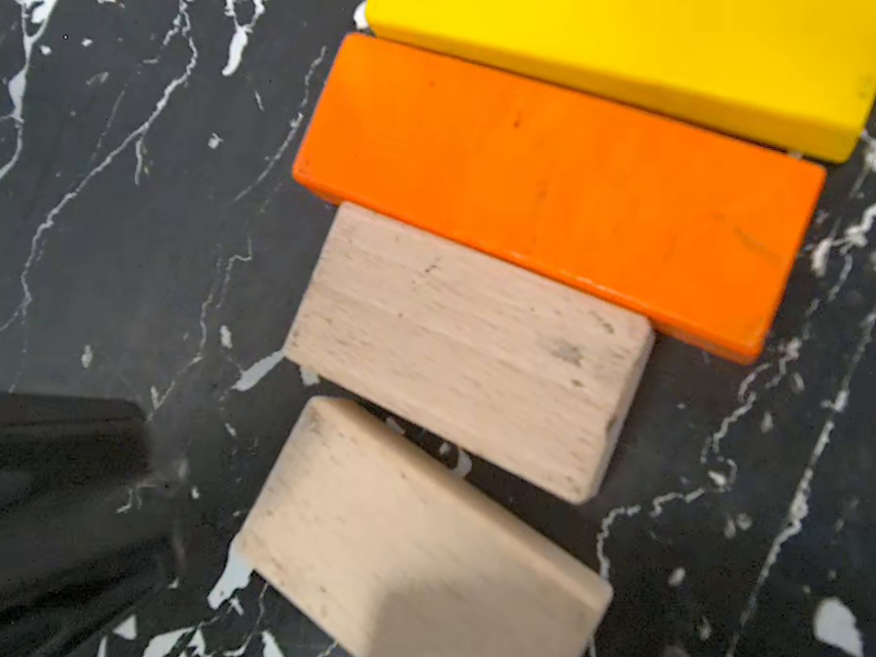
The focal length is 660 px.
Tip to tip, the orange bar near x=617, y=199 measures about 3.5 inches.
